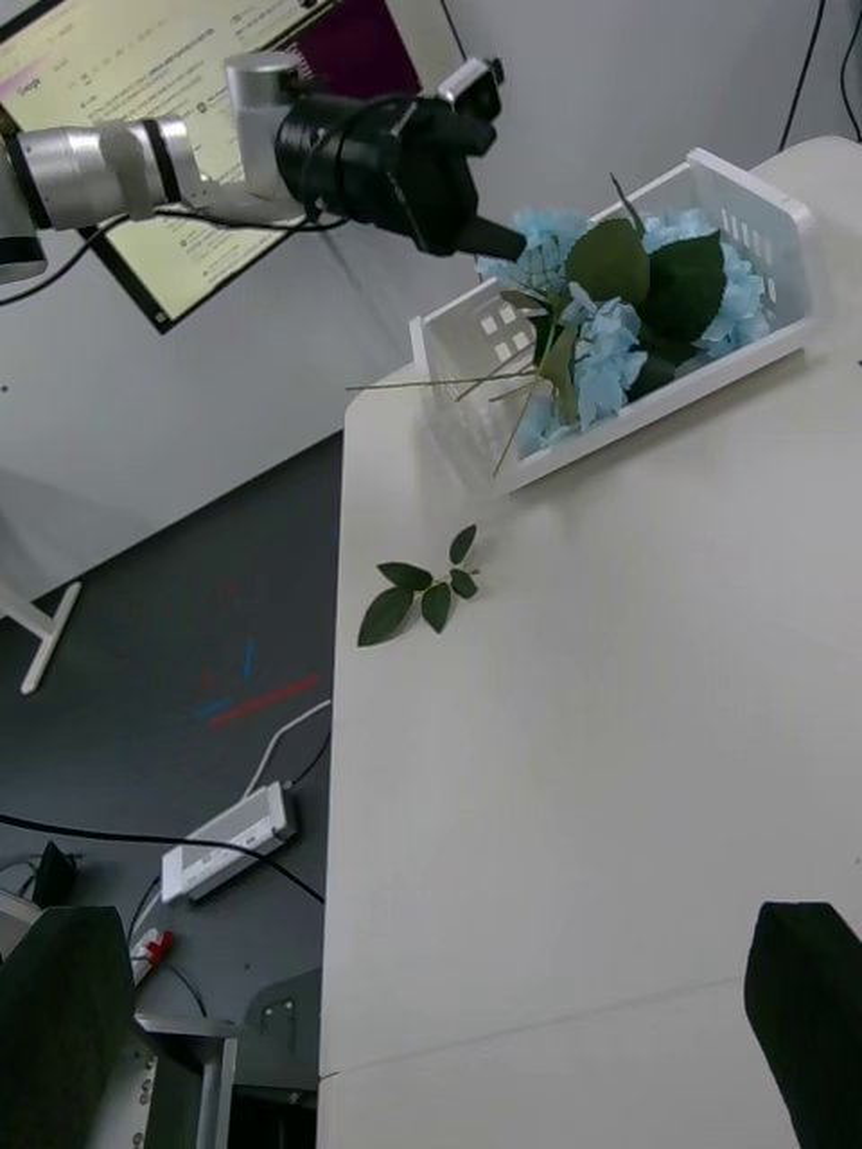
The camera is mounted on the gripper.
(1) How long does the dark leaf at x=387, y=613 measure from end to end? I need it in metres.
Solution: The estimate for the length of the dark leaf at x=387, y=613 is 0.064 m.
(2) What's the distance to the hydrangea at x=548, y=241 from the camera position? I need it in metres.
Solution: The z-distance from the camera to the hydrangea at x=548, y=241 is 0.619 m.
(3) Distance of the dark leaf at x=387, y=613 from the lens? I need it in metres.
Solution: The z-distance from the camera to the dark leaf at x=387, y=613 is 0.697 m.
